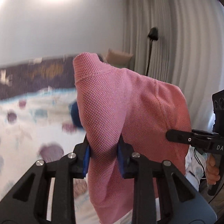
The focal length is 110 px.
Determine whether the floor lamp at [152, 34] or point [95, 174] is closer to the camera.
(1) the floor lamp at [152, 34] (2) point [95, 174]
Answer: 2
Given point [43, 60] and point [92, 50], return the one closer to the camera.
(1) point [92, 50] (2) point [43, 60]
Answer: 2
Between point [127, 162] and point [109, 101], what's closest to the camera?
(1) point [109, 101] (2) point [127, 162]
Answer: 2
